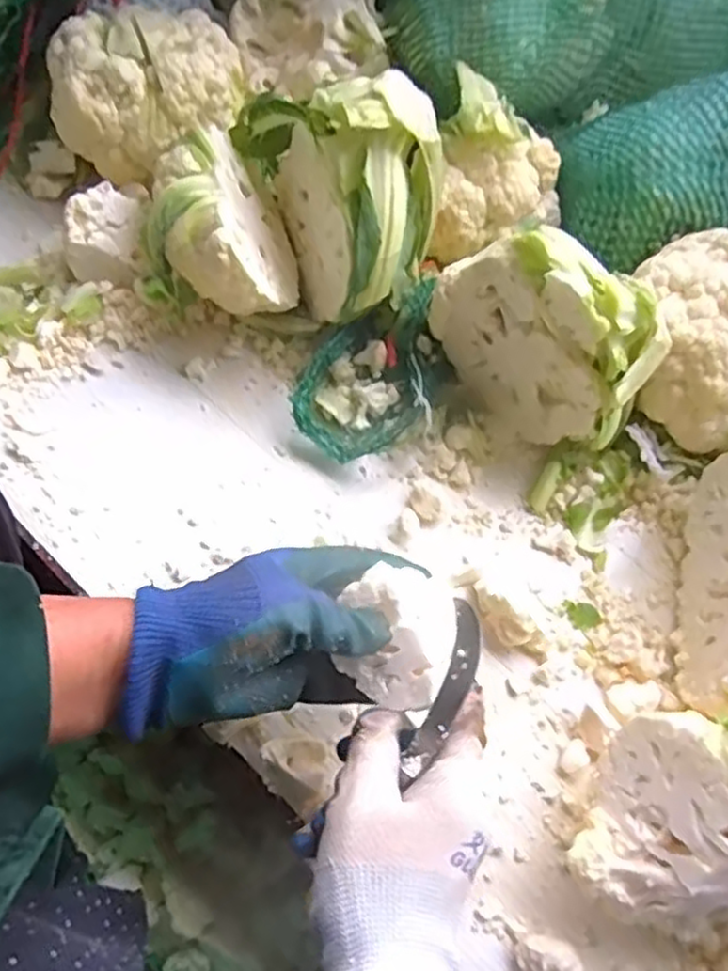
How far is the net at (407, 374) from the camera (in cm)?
55.3
